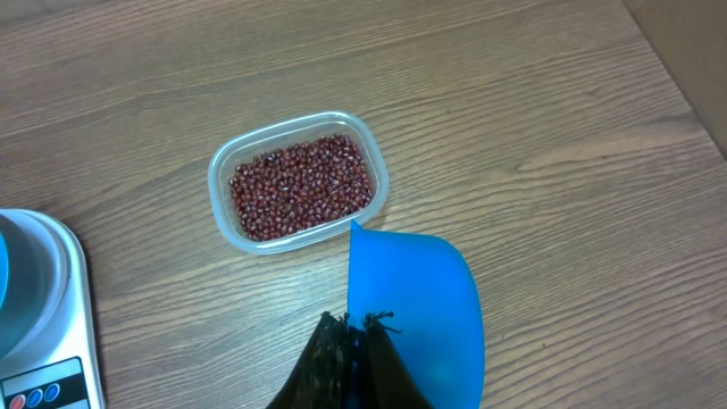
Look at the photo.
Does the bowl located at 301,130 measure less than 26 centimeters from side to side? True or false?
True
Say the depth of the bowl located at 301,130.
36.5 centimeters
